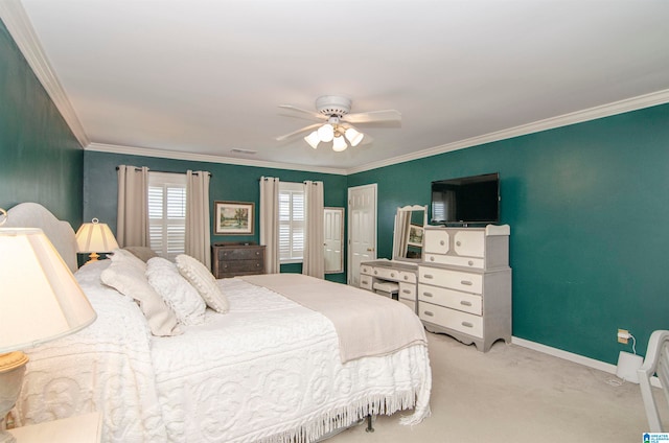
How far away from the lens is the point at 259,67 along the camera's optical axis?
7.93ft

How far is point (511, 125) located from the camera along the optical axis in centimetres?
387

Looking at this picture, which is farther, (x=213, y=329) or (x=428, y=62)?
(x=428, y=62)

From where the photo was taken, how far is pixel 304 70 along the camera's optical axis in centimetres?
245

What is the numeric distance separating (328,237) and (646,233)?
4805 millimetres

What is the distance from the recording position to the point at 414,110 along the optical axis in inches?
130

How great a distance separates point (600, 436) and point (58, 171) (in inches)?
183

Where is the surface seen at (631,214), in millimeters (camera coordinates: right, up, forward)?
(2674, 61, 3117)

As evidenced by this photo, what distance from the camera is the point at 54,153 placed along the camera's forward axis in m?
2.91

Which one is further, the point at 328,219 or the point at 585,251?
the point at 328,219

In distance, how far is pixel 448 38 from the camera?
2027mm

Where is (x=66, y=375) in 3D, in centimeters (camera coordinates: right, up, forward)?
(-110, -64, 143)

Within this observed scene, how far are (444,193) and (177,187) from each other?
3933 mm

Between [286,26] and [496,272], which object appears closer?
[286,26]

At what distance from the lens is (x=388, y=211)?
230 inches

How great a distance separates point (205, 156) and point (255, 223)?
135 centimetres

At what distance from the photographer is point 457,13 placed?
1790 mm

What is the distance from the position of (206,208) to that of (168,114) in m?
2.20

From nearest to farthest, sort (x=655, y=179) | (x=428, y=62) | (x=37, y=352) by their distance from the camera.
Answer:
(x=37, y=352) → (x=428, y=62) → (x=655, y=179)

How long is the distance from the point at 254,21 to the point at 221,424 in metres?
2.12

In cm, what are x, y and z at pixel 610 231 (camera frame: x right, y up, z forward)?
(259, -9, 325)

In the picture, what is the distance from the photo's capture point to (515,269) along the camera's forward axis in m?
4.04

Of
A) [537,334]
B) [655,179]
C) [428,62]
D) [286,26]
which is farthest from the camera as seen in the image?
[537,334]
